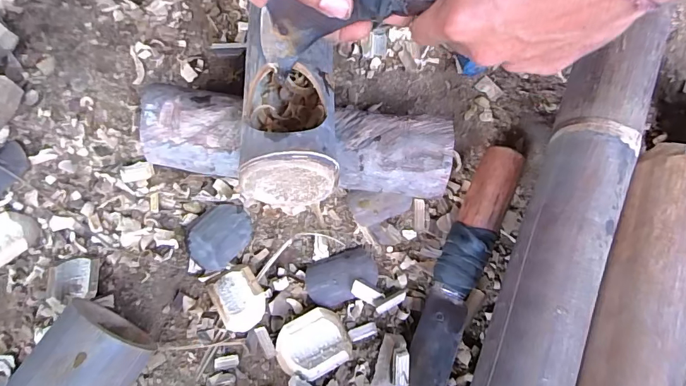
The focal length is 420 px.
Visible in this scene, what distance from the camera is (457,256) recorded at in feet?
1.149

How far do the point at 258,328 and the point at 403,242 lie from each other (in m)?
0.151

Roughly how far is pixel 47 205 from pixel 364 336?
0.316m

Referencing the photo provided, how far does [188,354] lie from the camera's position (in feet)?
1.133

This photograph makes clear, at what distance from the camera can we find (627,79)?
0.335m

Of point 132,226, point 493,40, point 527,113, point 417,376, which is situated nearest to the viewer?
point 493,40

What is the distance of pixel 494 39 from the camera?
0.221 m

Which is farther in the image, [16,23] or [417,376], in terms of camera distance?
[16,23]

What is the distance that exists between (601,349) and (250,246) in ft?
0.936

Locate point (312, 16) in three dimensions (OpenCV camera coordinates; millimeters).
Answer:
(-20, -113, 274)

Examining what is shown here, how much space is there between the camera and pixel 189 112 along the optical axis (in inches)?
14.28

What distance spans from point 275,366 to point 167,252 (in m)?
0.140

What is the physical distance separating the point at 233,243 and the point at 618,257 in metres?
0.307

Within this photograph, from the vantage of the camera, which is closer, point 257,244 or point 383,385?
point 383,385

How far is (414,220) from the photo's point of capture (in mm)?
397

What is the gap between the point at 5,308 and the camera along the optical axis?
35.9 centimetres

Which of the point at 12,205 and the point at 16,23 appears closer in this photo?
the point at 12,205

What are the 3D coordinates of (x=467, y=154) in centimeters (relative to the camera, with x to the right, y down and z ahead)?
(12.0, -3.7, 41.2)

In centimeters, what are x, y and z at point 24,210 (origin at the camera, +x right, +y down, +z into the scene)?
(-29.9, 1.7, 38.5)

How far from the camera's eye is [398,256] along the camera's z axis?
0.384m

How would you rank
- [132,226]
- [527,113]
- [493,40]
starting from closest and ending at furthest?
[493,40], [132,226], [527,113]

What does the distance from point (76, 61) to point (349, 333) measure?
401mm

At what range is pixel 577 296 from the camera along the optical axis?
29.1 centimetres
